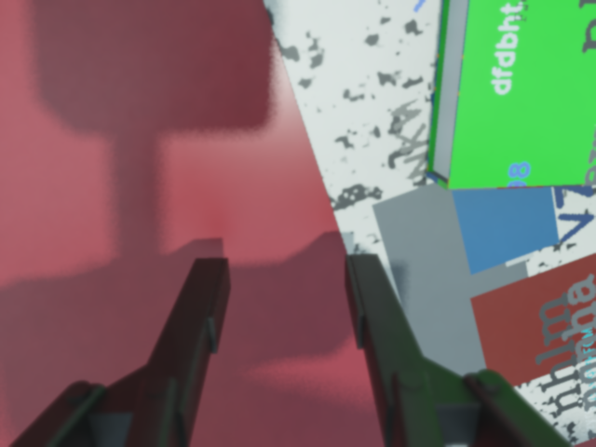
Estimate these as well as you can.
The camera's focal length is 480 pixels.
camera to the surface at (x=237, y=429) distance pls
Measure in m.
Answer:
The camera is 0.196 metres from the surface at (x=237, y=429).
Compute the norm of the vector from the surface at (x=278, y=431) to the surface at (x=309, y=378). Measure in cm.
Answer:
Around 2.8 centimetres.
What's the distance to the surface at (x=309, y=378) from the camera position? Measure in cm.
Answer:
It's 19.1 centimetres away.
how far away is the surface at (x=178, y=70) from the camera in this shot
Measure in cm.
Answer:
Looks like 14.6 centimetres.
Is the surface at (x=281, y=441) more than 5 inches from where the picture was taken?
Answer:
Yes
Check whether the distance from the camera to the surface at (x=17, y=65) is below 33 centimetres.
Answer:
Yes
